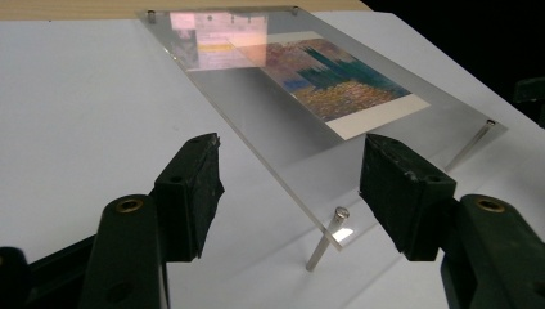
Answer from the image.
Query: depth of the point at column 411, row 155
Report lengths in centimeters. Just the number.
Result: 9
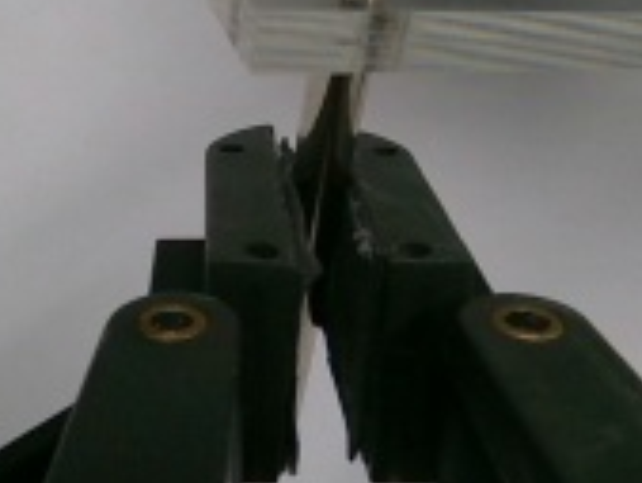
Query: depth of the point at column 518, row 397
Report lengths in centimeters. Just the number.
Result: 7
